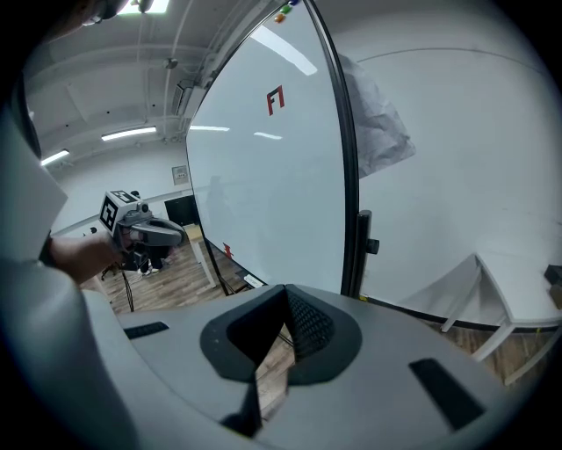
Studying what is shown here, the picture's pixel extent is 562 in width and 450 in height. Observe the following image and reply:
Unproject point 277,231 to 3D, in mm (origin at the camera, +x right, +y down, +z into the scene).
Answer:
(-18, 26, 356)

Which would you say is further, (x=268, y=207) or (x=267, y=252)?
(x=267, y=252)

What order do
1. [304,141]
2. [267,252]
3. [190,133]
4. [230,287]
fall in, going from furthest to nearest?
[230,287] > [190,133] > [267,252] > [304,141]

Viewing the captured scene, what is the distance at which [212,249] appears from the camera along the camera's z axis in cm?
117.5

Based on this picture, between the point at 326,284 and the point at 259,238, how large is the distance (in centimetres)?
24.8

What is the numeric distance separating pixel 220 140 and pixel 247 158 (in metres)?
0.210

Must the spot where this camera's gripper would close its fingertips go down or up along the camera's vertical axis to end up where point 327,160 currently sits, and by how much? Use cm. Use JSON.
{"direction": "up", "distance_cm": 15.7}

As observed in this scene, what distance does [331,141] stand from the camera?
0.191 meters

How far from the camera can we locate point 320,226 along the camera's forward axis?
0.842ft

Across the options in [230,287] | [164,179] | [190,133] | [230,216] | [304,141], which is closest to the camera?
[304,141]

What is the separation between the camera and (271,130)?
0.872 feet

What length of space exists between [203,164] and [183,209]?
69.69 inches

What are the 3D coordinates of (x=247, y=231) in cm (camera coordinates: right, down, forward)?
(-13.5, 3.6, 48.0)

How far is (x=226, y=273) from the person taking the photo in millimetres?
1824

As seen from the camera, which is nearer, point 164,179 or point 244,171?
point 244,171

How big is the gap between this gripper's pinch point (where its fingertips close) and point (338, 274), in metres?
0.204

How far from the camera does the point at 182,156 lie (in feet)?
11.400

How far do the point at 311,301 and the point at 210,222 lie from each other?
0.915m

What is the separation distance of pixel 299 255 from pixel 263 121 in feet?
1.113

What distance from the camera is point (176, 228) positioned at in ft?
0.780

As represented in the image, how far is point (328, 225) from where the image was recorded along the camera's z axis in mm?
244

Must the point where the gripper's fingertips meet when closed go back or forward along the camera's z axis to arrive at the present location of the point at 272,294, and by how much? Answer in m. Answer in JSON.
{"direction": "back", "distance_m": 0.018}

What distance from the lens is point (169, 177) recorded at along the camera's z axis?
329.6 centimetres

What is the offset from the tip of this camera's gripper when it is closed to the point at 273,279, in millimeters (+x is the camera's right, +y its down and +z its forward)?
(-29, 156, 345)

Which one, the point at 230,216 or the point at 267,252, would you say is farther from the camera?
the point at 230,216

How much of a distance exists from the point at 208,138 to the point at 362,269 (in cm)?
75.9

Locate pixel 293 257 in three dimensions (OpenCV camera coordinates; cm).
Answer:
(2.7, 9.5, 34.1)
